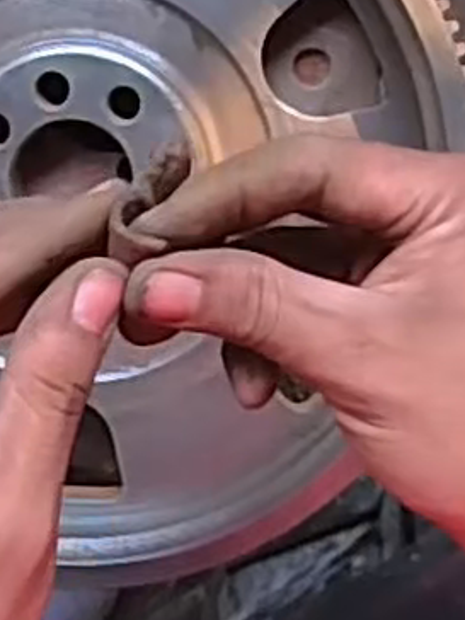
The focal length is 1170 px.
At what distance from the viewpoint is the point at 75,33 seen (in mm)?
463

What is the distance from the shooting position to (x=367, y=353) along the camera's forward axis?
11.02 inches

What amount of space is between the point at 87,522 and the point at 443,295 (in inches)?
9.81

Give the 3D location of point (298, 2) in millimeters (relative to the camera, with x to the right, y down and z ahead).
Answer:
(27, -121, 454)

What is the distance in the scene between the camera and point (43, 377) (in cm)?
27.2

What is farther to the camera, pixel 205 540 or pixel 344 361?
pixel 205 540

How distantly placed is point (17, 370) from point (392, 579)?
0.281 meters

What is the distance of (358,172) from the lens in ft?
0.931

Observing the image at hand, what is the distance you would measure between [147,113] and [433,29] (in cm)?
11.7

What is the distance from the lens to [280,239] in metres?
0.325

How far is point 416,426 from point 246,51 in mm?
221

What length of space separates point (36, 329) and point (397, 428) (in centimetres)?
8.8

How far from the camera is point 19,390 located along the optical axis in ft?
0.893

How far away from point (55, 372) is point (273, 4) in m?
0.229

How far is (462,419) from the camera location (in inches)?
10.95

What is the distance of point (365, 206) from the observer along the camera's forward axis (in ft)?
0.941

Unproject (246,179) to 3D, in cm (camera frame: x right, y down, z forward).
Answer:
(0.3, -3.1, 27.8)

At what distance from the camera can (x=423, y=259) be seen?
28.9cm

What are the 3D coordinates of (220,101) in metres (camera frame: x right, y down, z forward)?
(-0.005, -0.084, 0.469)
